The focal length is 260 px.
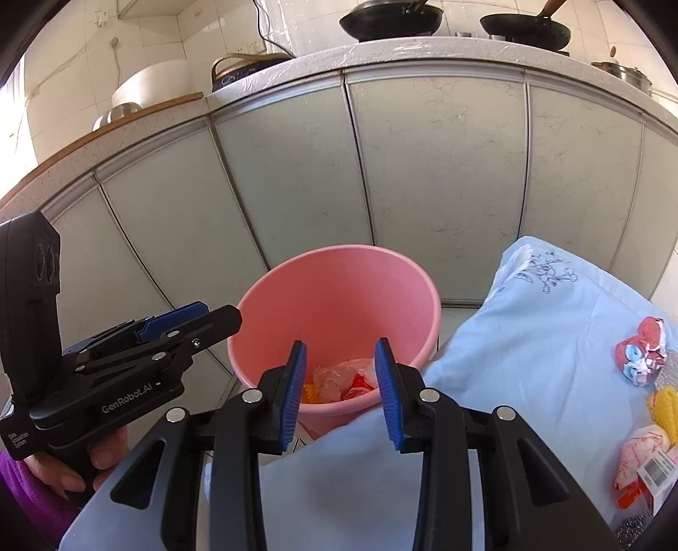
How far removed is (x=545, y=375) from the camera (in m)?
0.161

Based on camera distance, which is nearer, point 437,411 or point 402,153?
point 437,411

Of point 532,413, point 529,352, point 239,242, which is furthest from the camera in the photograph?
point 239,242

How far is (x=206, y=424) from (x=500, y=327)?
0.234 meters

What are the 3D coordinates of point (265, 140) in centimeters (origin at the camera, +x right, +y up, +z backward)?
(-18.9, 35.3, -57.5)

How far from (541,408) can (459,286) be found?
61.9cm

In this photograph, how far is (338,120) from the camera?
1.654ft

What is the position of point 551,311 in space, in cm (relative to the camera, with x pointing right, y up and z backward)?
(21.5, -3.2, -19.8)

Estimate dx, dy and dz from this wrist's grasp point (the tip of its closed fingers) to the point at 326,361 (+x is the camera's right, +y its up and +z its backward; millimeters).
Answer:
(-23, -102, -301)

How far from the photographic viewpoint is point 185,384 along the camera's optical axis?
0.532m

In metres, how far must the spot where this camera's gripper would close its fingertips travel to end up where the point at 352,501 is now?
0.114

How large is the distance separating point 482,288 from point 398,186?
403mm

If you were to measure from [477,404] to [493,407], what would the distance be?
1.4 centimetres

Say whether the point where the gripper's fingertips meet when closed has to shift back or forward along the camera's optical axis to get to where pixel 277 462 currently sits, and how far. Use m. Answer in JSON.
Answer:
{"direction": "forward", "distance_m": 0.034}

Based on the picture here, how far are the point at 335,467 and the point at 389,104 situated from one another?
594 mm

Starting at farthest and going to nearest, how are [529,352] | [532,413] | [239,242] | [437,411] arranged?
1. [239,242]
2. [529,352]
3. [532,413]
4. [437,411]

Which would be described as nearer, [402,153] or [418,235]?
[402,153]

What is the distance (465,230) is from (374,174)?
26.8 cm

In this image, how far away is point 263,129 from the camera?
0.554 metres

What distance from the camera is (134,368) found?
0.078m

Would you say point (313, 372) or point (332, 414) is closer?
point (332, 414)

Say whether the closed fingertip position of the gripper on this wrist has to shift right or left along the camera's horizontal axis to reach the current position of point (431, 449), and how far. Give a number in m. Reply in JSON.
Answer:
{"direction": "right", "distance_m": 0.026}

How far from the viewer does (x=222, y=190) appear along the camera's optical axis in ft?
2.131

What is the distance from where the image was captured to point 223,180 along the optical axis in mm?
648

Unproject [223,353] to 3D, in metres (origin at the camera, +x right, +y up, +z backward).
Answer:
(-0.336, -0.211, -0.678)

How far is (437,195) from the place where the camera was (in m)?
0.563

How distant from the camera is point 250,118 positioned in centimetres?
53.9
